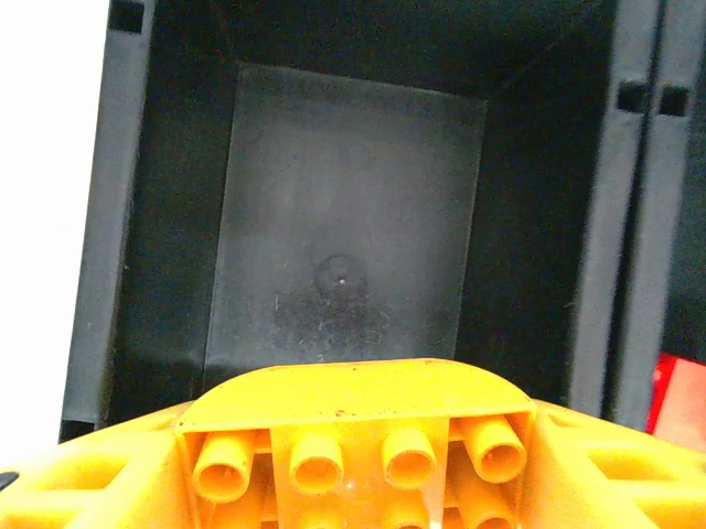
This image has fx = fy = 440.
- Determine whether pixel (180, 254) is positioned farther from the camera than pixel (84, 284). Return a boolean.
- true
- What's the camera depth reading for pixel (77, 325)?
- It's 9.2 centimetres away.
- How far from the camera would you say pixel (579, 200) is?
- It's 10.4 centimetres away.
- How far is pixel (180, 254) located from pixel (595, 197)?
- 11.2 centimetres or so.
- Find the distance between pixel (595, 197) and the camera.
- 9.9 centimetres.
